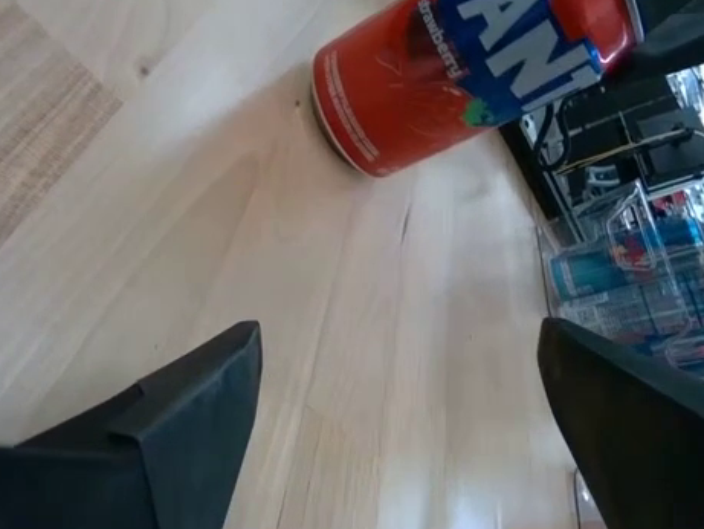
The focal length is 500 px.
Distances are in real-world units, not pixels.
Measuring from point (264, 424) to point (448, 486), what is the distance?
0.380 ft

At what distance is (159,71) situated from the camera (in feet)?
0.47

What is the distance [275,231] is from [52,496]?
0.422ft

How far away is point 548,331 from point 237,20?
15.4 cm

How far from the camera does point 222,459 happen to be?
82 mm

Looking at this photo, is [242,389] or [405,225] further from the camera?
[405,225]

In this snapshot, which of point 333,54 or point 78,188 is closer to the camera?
point 78,188

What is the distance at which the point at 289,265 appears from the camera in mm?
169

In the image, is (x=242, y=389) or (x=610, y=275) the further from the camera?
(x=610, y=275)

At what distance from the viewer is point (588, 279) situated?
1.596ft

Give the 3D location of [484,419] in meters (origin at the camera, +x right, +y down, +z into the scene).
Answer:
(0.073, 0.085, 0.273)

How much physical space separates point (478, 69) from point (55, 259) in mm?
154

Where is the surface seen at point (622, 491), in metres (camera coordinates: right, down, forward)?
(0.044, 0.037, 0.081)

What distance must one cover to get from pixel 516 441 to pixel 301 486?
0.20m

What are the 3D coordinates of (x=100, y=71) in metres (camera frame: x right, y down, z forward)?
(-0.064, -0.049, 0.125)

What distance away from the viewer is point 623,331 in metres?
0.46

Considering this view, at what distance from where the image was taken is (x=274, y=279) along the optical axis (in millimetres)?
160

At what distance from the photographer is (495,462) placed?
0.27m

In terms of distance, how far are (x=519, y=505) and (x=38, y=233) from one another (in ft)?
0.92

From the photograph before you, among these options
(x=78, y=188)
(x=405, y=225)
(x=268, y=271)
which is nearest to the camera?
(x=78, y=188)

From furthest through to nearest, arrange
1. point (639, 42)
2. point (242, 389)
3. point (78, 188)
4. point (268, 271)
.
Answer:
point (639, 42), point (268, 271), point (78, 188), point (242, 389)

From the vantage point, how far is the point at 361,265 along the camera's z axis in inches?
8.23

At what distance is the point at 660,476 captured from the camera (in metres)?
0.07
